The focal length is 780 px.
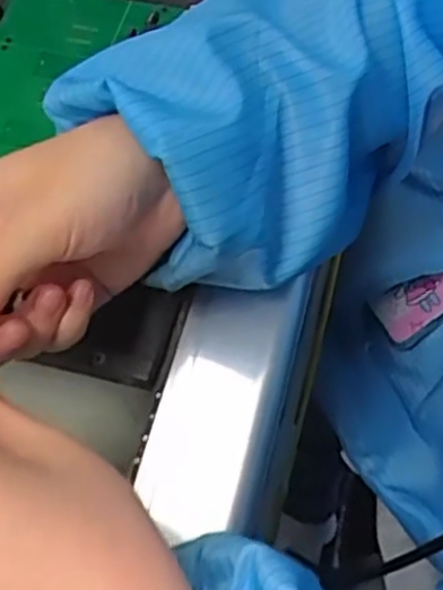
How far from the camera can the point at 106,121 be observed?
0.294 metres

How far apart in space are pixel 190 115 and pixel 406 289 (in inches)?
12.88

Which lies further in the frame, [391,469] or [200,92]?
[391,469]

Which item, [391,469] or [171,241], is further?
[391,469]

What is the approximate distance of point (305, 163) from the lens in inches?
12.75

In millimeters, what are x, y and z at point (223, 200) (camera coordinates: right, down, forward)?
(1, -34, 282)

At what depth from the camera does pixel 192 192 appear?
274mm

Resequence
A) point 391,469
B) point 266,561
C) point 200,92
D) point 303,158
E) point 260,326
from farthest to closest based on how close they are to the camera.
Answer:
point 391,469, point 260,326, point 303,158, point 200,92, point 266,561

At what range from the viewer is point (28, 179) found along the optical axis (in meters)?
0.277

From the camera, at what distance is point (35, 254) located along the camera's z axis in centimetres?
26.9

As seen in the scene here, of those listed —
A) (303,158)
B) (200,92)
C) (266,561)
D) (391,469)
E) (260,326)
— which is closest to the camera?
(266,561)

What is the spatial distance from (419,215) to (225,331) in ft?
0.932

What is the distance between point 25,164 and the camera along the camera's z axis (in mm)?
284

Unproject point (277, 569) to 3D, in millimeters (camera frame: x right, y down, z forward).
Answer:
(16, 76, 230)

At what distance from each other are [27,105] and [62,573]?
0.912 ft

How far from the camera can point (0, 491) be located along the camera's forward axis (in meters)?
0.210

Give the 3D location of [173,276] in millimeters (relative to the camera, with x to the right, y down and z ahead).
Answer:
(-19, -8, 310)

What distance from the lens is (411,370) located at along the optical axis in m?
0.564

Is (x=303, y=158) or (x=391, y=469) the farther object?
(x=391, y=469)

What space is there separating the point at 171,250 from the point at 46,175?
6.4cm

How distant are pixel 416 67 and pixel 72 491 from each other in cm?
23.3

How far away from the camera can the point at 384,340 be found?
570mm

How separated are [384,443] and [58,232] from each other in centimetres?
29.8
